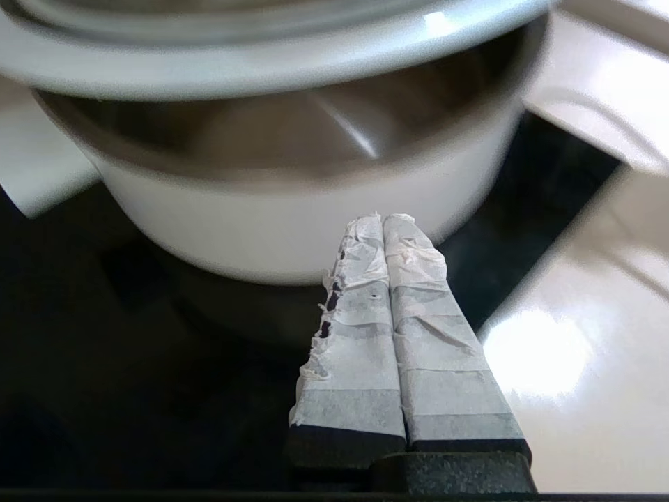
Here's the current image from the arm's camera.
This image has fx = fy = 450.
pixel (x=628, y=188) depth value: 35.3cm.
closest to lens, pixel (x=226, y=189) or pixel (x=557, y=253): Pixel (x=226, y=189).
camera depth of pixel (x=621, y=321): 29.1cm.
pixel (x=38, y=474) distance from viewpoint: 24.6cm.
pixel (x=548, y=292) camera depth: 30.5cm.
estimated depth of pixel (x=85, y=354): 28.2cm.
